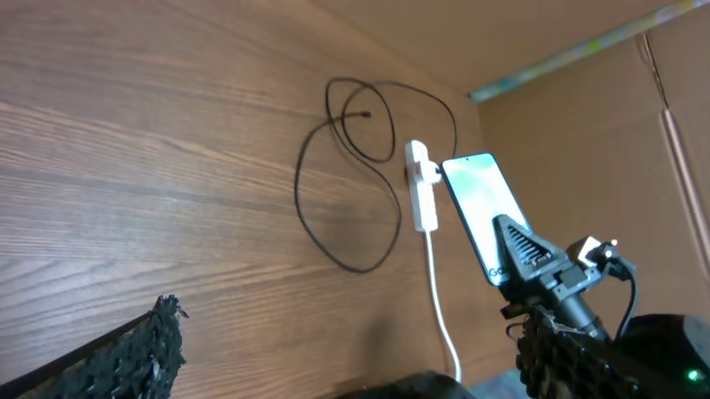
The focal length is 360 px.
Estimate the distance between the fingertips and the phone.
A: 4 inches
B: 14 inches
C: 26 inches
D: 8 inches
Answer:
B
